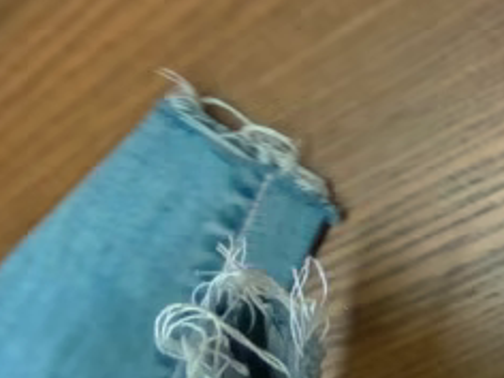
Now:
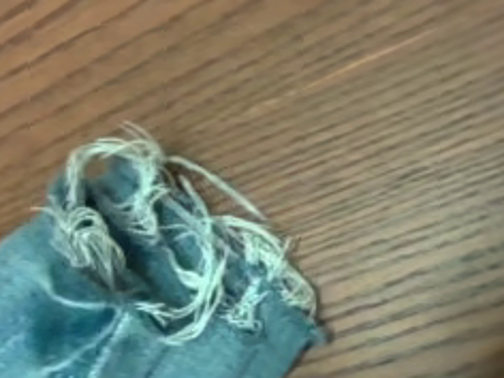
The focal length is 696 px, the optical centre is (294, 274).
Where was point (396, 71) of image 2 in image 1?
[378, 28]
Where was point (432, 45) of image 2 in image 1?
[406, 2]
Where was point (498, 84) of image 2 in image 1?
[464, 27]
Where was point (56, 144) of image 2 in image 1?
[111, 129]
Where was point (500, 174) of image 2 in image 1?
[473, 102]
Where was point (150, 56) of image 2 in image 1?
[177, 45]
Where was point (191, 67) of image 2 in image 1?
[211, 49]
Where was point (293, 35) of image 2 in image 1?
[291, 10]
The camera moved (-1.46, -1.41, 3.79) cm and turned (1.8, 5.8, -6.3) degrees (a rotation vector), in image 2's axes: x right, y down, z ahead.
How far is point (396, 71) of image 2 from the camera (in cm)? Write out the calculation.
Match in image 1: (378, 28)
Lens distortion: small
Corrected for the turn = (378, 28) rotated by (-1.8, -5.8, 6.3) degrees = (332, 61)
Parallax in x = 332 − 396 = -64 px
Pixels from centre = 332 − 294 = 38 px
Depth = (focal length × move right − pixels from centre × move ahead) ÷ parallax = (696 × (-1.46) − 38 × 3.79) ÷ (-64) = (-1016.16 − 144.02) ÷ (-64) = -1160.18 ÷ (-64) = 18.1 cm
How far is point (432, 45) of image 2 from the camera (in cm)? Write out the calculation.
Match in image 1: (406, 2)
Lens distortion: small
Corrected for the turn = (406, 2) rotated by (-1.8, -5.8, 6.3) degrees = (361, 40)
Parallax in x = 361 − 432 = -71 px
Pixels from centre = 361 − 294 = 67 px
Depth = (focal length × move right − pixels from centre × move ahead) ÷ parallax = (696 × (-1.46) − 67 × 3.79) ÷ (-71) = (-1016.16 − 253.93) ÷ (-71) = -1270.09 ÷ (-71) = 17.9 cm
